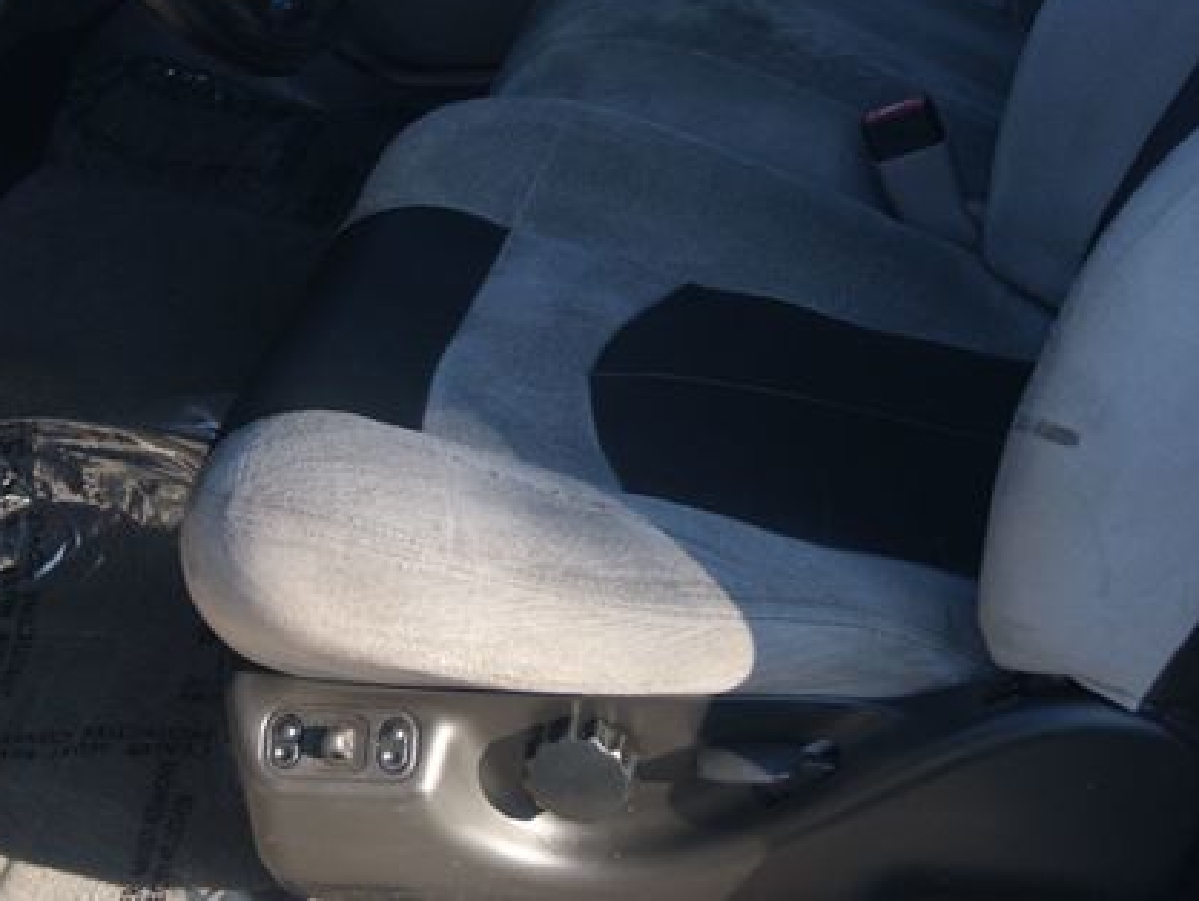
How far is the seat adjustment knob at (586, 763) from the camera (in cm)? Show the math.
Endpoints: (524, 769), (635, 769)
Real size ≈ 5.9 cm
Size in the image = 635 − 524 = 111 px
Focal length ≈ 2530 px
Distance = focal length × real size / size in the image = 2530 × 5.9 / 111 = 134.5 cm
